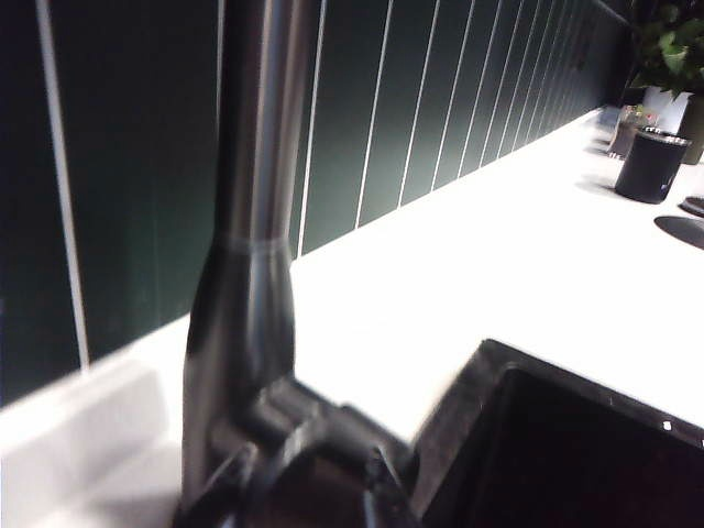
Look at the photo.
[request] Which is at less depth: point (336, 35) or point (499, 139)?
[reply] point (336, 35)
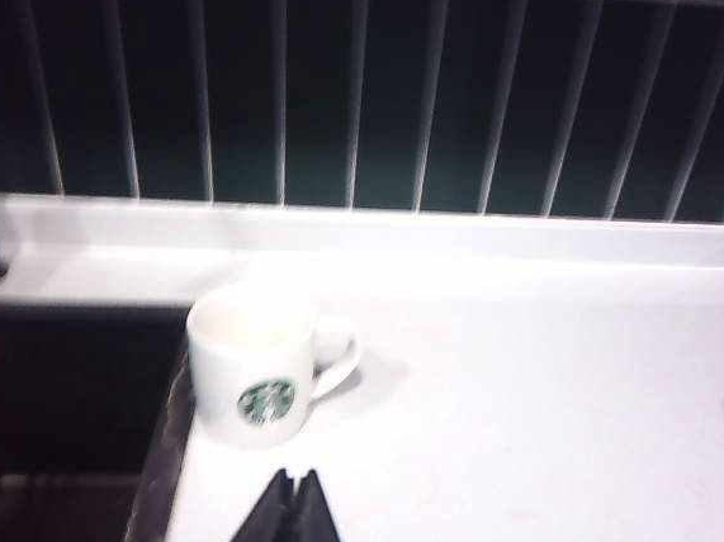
[request] Which is at less depth: point (233, 478) or point (553, 90)?
[reply] point (233, 478)
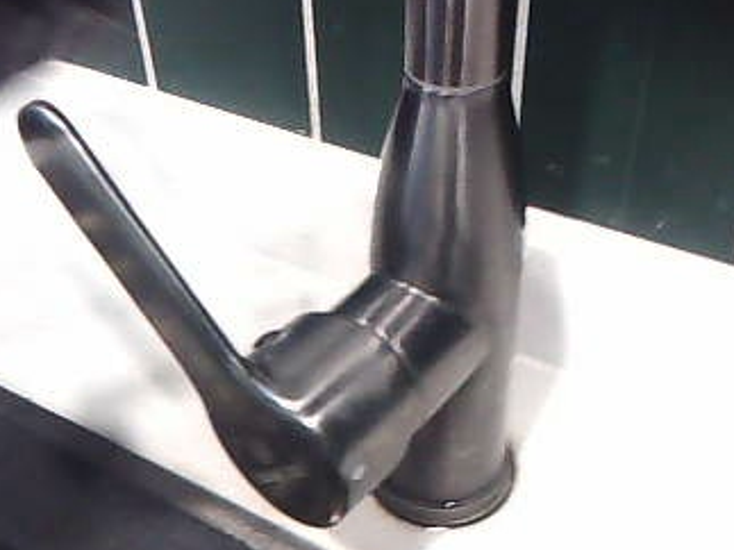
[request] Which is at less depth: point (3, 146) or point (51, 167)?
[reply] point (51, 167)
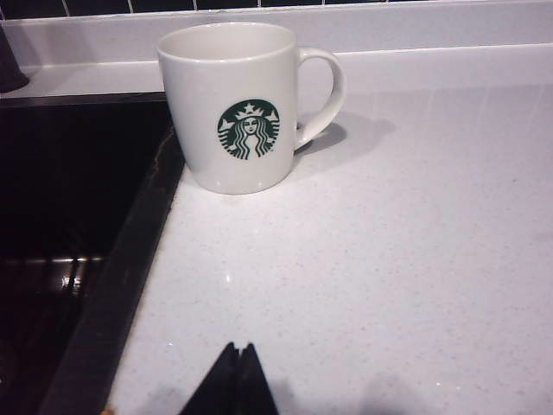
[request] Which is at less depth: point (353, 130) or point (433, 328)?
[reply] point (433, 328)
